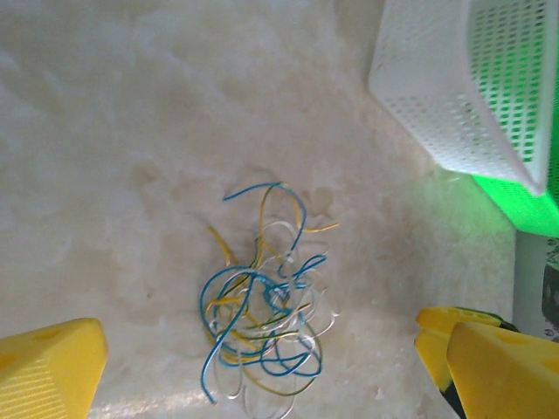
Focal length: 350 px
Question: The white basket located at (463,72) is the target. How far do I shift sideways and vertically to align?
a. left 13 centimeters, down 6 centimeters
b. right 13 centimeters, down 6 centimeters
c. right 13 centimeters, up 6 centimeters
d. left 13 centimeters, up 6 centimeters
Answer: c

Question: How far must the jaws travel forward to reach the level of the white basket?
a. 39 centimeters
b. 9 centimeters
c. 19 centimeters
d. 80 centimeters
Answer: c

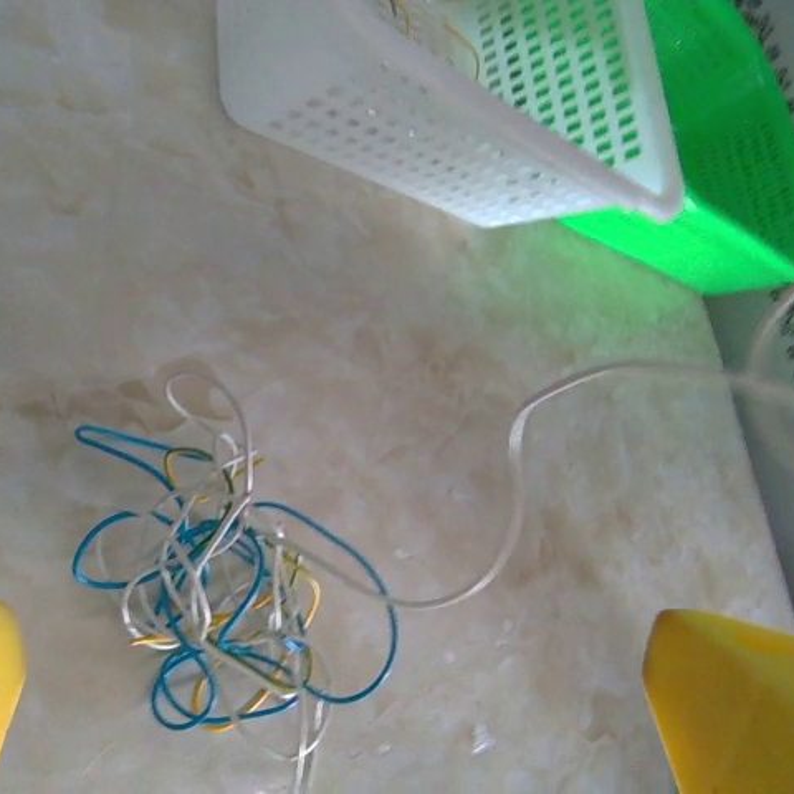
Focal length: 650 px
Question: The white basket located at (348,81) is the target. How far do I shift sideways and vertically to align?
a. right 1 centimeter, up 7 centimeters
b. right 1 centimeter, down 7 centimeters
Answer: a

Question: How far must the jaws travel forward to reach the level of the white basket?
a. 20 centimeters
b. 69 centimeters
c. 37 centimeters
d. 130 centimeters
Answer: a

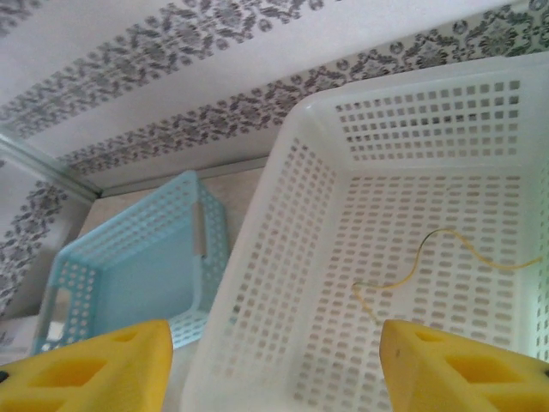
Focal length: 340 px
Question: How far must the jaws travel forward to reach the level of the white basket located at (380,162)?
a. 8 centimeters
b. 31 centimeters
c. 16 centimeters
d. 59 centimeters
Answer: b

